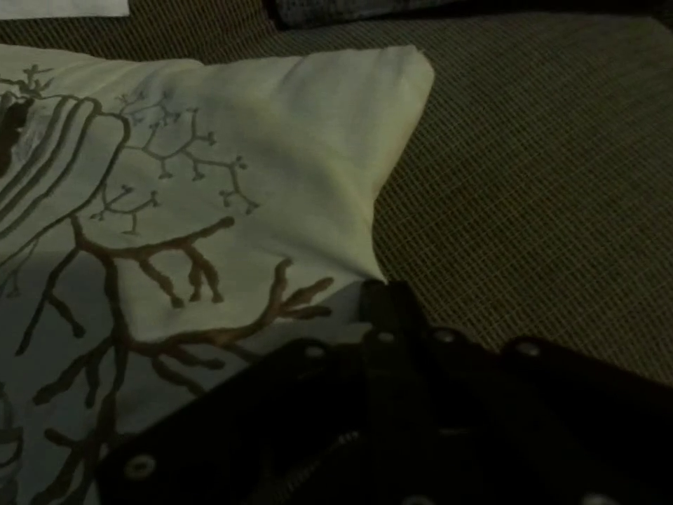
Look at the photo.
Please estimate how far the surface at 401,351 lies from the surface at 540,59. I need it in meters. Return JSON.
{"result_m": 0.406}
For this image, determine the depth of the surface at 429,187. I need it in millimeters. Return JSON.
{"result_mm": 396}
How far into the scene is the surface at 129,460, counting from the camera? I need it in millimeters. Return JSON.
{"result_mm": 84}
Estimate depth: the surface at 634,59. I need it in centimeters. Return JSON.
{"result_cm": 45.7}
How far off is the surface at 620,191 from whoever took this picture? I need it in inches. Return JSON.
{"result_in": 15.7}
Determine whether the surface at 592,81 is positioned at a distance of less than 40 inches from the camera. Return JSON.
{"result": true}
